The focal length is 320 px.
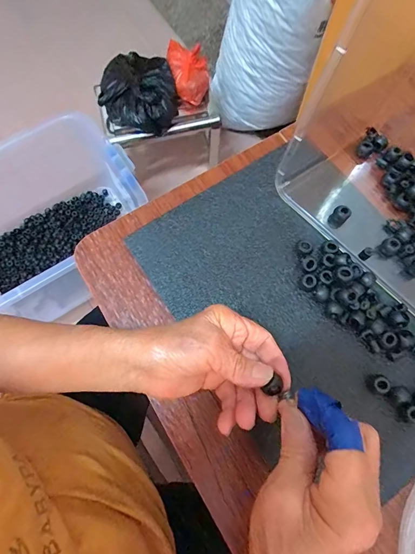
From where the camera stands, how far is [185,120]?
2.727 ft

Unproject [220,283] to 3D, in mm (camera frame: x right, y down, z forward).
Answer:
(14, 7, 333)

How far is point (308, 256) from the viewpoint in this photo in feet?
1.087

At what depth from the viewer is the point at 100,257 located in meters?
0.358

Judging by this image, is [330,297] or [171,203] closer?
[330,297]

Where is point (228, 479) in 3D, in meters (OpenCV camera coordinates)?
(0.019, 0.182, 0.292)

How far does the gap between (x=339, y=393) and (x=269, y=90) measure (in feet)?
2.494

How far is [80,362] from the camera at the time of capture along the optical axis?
256mm

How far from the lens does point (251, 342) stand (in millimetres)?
265

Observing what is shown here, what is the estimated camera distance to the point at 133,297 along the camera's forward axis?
34.4 cm

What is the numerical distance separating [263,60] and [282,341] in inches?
27.64

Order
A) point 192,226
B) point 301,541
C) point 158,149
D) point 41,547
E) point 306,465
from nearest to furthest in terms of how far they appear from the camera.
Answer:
point 301,541, point 306,465, point 41,547, point 192,226, point 158,149

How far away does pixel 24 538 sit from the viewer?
0.723 ft

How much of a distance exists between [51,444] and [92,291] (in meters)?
0.151

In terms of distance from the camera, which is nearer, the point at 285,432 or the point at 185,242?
the point at 285,432

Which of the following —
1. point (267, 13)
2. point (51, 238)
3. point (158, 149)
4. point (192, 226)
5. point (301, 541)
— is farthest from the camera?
point (158, 149)

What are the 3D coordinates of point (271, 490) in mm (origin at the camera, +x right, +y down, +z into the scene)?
(38, 127, 193)

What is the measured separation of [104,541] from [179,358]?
7.09 inches

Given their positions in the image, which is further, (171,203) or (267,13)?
(267,13)

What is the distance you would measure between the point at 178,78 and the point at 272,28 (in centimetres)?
24.6

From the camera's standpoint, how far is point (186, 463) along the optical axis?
0.299 meters

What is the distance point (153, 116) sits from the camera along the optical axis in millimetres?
752

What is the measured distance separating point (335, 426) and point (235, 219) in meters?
0.224
